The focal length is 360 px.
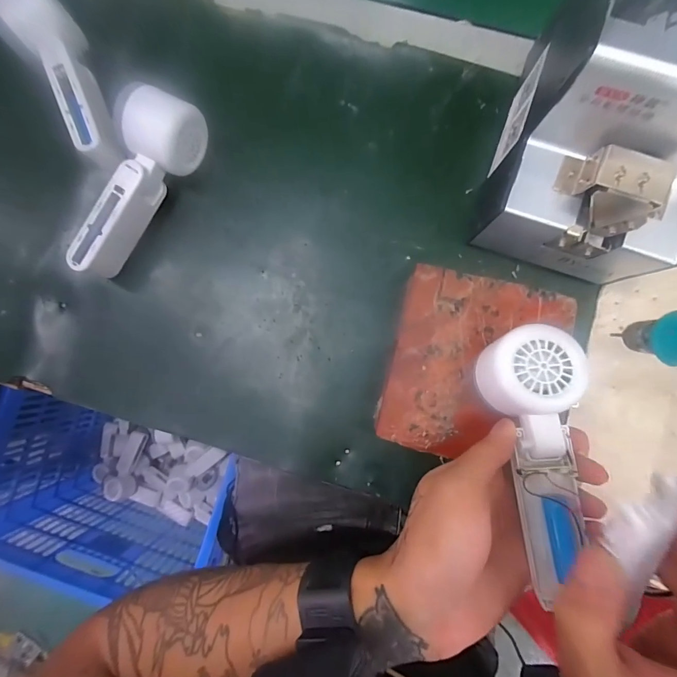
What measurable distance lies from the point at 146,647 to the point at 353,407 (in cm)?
21.7

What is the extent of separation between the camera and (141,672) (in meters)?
0.230

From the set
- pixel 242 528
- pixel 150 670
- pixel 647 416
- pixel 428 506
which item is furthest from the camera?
pixel 242 528

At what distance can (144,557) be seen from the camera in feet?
2.356

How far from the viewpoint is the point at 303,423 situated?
12.60 inches

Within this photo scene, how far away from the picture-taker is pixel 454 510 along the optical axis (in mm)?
196

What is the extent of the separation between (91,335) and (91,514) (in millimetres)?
675

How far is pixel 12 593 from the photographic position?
0.988m

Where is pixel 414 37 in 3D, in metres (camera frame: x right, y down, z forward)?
(0.070, -0.278, 0.329)

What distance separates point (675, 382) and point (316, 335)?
312 mm

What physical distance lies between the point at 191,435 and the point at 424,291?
237mm

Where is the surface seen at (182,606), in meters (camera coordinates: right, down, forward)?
(-0.107, 0.183, 0.243)

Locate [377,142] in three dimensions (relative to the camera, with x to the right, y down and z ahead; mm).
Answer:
(36, -183, 333)

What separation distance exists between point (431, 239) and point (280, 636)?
317mm

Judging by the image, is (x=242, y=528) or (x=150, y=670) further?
(x=242, y=528)

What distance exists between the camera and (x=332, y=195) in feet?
1.096

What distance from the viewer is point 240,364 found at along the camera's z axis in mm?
325

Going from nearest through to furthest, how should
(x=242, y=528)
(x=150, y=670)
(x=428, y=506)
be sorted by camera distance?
1. (x=428, y=506)
2. (x=150, y=670)
3. (x=242, y=528)

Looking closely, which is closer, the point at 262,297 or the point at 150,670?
the point at 150,670

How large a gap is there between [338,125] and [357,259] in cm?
12.9

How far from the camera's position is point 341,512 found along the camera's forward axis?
443mm

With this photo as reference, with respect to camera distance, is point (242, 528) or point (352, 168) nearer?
point (352, 168)

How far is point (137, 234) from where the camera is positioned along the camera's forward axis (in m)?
0.324
